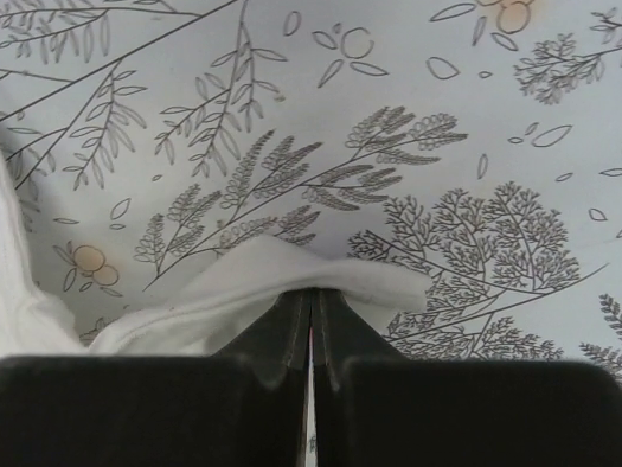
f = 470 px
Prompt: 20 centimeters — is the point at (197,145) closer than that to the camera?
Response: Yes.

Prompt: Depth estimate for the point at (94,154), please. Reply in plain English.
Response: It's 13.5 centimeters away.

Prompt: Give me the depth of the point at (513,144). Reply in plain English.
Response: 13.3 centimeters, roughly.

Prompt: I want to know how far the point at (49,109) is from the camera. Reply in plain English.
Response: Roughly 12.9 centimeters.

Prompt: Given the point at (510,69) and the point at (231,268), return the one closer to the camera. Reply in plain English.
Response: That would be the point at (510,69).

